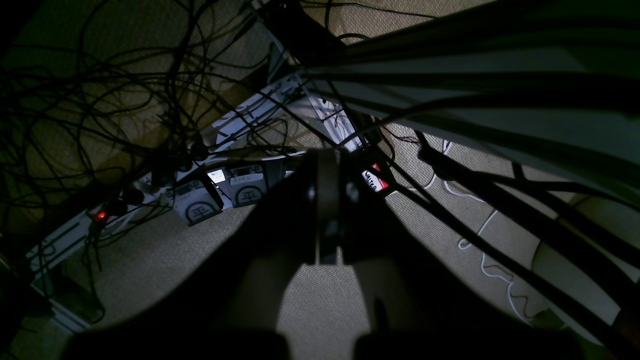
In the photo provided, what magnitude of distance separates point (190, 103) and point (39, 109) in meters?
0.281

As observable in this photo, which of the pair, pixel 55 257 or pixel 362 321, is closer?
pixel 55 257

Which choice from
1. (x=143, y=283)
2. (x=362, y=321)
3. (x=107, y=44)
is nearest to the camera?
(x=107, y=44)

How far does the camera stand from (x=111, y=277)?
69.8 cm

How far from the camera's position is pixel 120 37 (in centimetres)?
50.6

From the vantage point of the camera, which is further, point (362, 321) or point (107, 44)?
point (362, 321)

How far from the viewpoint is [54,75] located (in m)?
0.508

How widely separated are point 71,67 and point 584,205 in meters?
1.513

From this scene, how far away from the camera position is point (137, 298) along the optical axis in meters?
0.738

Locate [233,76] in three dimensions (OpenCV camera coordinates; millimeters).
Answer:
(-195, -226, 574)

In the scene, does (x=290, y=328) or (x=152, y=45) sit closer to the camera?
(x=152, y=45)

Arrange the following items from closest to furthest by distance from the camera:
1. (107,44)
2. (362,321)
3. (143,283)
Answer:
(107,44) → (143,283) → (362,321)

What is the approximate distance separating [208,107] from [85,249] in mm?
469

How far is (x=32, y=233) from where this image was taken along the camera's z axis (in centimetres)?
61.3

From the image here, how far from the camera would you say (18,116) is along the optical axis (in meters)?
0.518

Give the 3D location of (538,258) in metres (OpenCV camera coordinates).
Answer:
(0.825, 0.292, 1.042)

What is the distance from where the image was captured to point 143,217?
2.121ft

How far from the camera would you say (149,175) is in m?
0.540

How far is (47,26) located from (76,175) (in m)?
0.290

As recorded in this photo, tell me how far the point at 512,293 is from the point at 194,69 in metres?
1.387

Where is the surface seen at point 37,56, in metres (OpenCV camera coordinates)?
(-0.535, -0.234, 0.492)

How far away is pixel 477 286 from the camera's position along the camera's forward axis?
1.070m

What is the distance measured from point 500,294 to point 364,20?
1.153m
